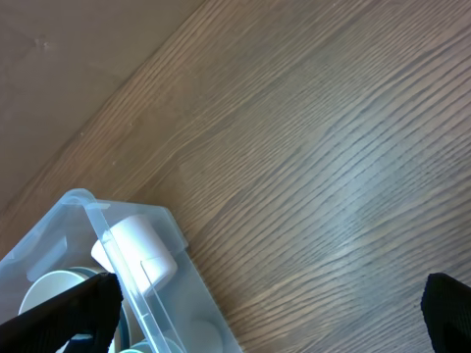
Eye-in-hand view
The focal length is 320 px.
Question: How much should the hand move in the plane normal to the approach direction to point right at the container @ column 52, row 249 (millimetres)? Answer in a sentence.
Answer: The in-plane displacement from the gripper axis to the container @ column 52, row 249 amounts to 265 millimetres to the left and 172 millimetres down.

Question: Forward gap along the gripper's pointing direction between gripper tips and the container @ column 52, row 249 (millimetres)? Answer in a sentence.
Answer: The forward offset of the container @ column 52, row 249 from the gripper's fingertips along the gripper's pointing direction is 240 millimetres.

